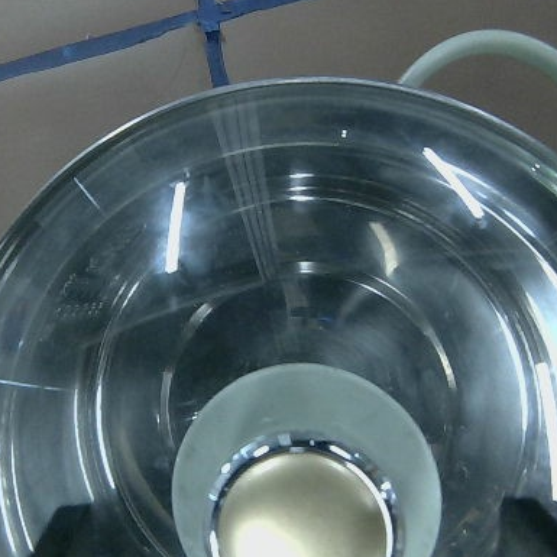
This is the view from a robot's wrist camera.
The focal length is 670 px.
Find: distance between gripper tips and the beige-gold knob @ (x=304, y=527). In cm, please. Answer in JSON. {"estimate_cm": 1.2}
